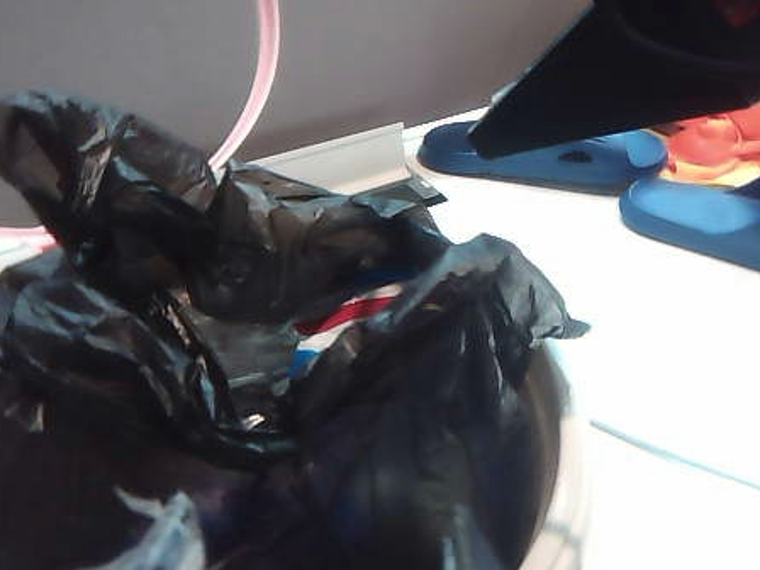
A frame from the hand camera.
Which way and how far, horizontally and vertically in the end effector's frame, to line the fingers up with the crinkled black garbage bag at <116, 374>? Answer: left 6.0 cm and down 4.2 cm
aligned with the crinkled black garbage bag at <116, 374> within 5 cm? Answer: nope
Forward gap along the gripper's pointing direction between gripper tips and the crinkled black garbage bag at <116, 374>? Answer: about 8.3 cm
